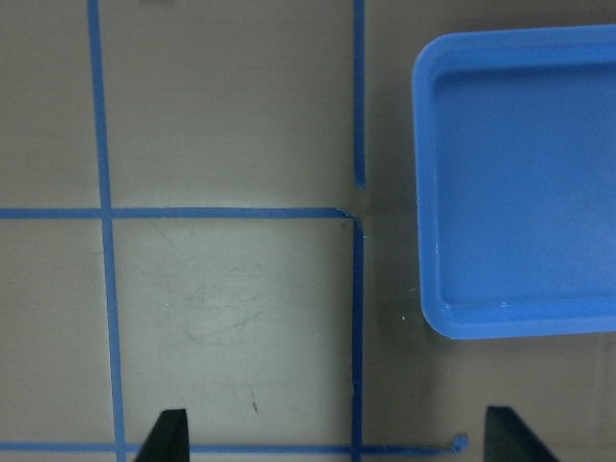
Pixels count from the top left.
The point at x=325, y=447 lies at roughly 19 in from the camera.
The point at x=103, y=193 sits 18 in from the camera.
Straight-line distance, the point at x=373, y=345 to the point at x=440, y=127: 9 in.
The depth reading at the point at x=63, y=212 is 18 in.
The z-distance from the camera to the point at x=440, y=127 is 18 in.
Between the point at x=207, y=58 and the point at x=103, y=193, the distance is 6 in.
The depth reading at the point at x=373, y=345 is 19 in.
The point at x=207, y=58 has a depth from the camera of 18 in.
